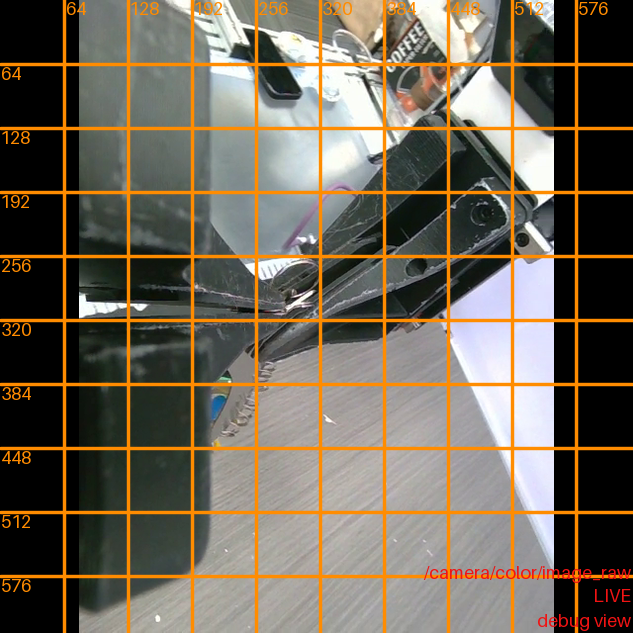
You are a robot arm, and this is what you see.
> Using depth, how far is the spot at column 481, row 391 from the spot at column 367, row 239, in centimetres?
66.0 cm
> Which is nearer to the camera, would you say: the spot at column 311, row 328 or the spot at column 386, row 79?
The spot at column 311, row 328
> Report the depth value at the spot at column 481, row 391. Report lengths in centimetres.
73.8 cm
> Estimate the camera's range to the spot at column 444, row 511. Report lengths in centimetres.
58.7 cm
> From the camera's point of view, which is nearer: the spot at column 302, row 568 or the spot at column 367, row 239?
The spot at column 367, row 239
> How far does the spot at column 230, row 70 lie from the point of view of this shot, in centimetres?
64.7 cm
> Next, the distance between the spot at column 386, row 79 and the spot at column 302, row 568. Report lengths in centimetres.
100.8 cm
